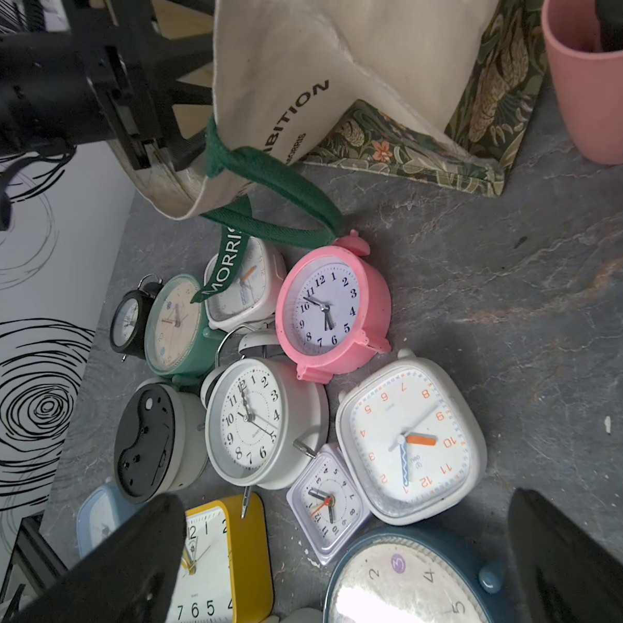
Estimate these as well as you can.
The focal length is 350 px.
(1) The green handle at pixel (272, 178): still ahead of the fingertips after they advance 9 cm in the direction they face?
Solution: yep
(2) Relative to where the hand is now, is the green handle at pixel (272, 178) left or right? Use a full sentence.
Solution: To grasp the green handle at pixel (272, 178), the jaws have to slide left.
(3) In the gripper frame, how far must I translate up or down so I'm aligned with the green handle at pixel (272, 178)? Use a full sentence.
Solution: In the end effector frame, the vertical misalignment between the approach axis and the green handle at pixel (272, 178) is 5.8 cm up.
